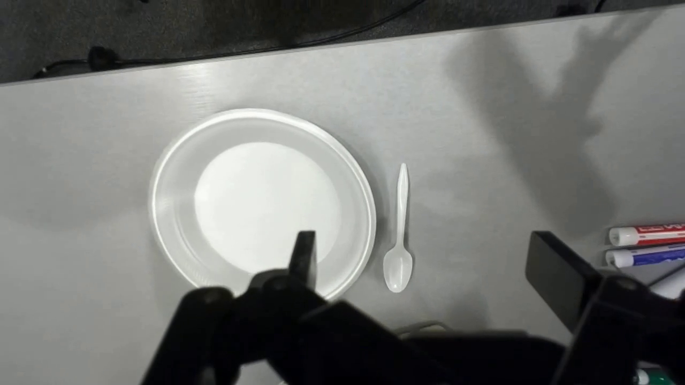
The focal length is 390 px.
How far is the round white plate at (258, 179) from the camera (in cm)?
38.8
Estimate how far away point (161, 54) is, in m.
1.119
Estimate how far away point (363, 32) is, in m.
1.055
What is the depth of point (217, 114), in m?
0.351
